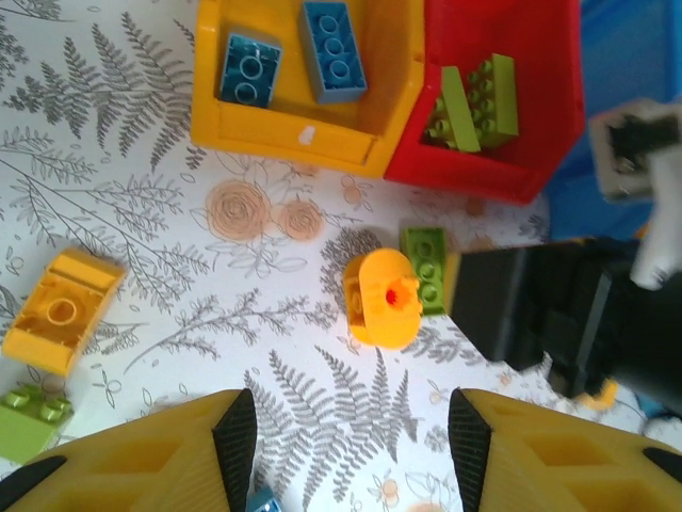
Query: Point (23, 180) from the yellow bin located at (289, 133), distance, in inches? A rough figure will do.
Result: 6 in
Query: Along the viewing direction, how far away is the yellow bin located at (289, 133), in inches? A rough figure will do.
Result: 10 in
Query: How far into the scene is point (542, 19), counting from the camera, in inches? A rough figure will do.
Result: 12 in
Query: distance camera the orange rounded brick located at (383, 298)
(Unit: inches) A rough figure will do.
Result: 10 in
